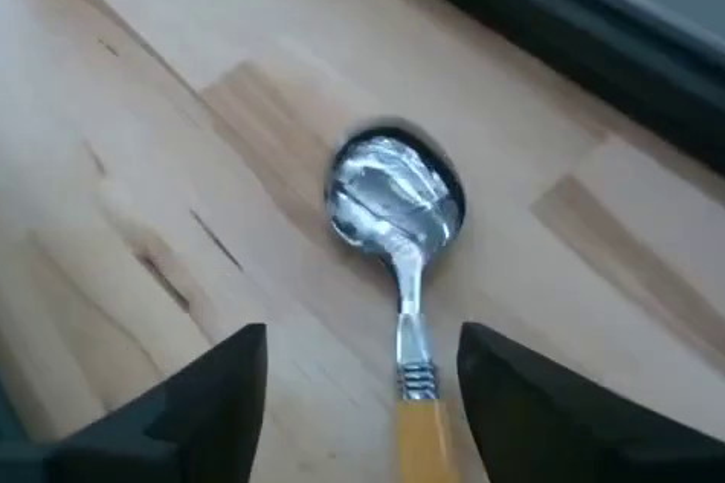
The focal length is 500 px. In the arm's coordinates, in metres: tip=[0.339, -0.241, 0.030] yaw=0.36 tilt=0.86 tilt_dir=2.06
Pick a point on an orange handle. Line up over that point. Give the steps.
Orange handle: at (426, 442)
Where the gripper would land: (374, 396)
Offset right in the picture ≈ 0.014 m
Offset up in the picture ≈ -0.015 m
Picture right, in the arm's axes = (cos(yaw), sin(yaw)) = (cos(0.36), sin(0.36)) = (0.936, 0.352)
Picture up, in the arm's axes = (-sin(yaw), cos(yaw)) = (-0.352, 0.936)
Move = offset right × picture right + offset up × picture up = 0.014 × (0.936, 0.352) + (-0.015) × (-0.352, 0.936) = (0.018, -0.009) m
Goal = tip + move = (0.339, -0.241) + (0.018, -0.009) = (0.357, -0.250) m
Distance to move = √(0.018² + (-0.009)²) = 0.02012 m
Already lined up (within 0.02 m)? 0.02012 ≥ 0.02, so no
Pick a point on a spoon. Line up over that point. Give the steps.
Spoon: at (397, 205)
Where the gripper would land: (374, 396)
Offset right in the picture ≈ 0.012 m
Offset up in the picture ≈ 0.057 m
Picture right, in the arm's axes = (cos(yaw), sin(yaw)) = (cos(0.36), sin(0.36)) = (0.936, 0.352)
Picture up, in the arm's axes = (-sin(yaw), cos(yaw)) = (-0.352, 0.936)
Move = offset right × picture right + offset up × picture up = 0.012 × (0.936, 0.352) + 0.057 × (-0.352, 0.936) = (-0.009, 0.058) m
Goal = tip + move = (0.339, -0.241) + (-0.009, 0.058) = (0.330, -0.183) m
Distance to move = √((-0.009)² + 0.058²) = 0.059 m
Already lined up (within 0.02 m)? 0.059 ≥ 0.02, so no
